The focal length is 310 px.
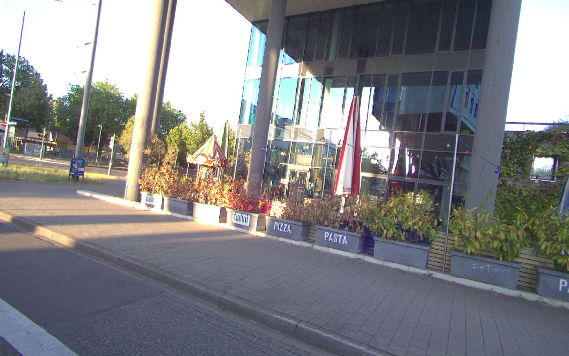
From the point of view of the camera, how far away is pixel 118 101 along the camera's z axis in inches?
2722

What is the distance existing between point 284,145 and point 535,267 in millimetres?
15424

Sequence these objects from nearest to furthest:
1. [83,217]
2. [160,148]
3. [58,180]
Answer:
[83,217]
[160,148]
[58,180]

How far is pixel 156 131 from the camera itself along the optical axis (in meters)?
13.7

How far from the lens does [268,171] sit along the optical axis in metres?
18.2

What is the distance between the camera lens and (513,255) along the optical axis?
5258 millimetres

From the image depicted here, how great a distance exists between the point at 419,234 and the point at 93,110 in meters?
63.9

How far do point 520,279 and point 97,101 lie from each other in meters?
66.8

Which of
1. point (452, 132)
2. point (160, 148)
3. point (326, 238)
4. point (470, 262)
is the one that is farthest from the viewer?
point (452, 132)

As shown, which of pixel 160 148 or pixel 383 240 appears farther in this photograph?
pixel 160 148

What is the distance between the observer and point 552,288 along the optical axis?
486 cm

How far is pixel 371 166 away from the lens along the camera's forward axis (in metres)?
74.9

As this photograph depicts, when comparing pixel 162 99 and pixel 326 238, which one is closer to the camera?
pixel 326 238

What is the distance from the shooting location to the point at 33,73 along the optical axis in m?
56.6

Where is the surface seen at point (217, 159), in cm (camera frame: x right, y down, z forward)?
(-249, -65, 1167)

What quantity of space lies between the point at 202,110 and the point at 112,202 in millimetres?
22048

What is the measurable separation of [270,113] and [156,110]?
5.24 metres

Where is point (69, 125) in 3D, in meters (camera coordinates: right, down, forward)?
(-37.84, -8.85, 55.66)

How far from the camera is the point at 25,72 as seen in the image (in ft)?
180

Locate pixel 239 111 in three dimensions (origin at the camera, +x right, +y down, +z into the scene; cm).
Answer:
(-279, -394, 1939)

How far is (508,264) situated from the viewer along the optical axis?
5.14m

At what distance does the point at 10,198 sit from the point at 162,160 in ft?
14.8

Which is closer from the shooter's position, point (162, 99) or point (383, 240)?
point (383, 240)
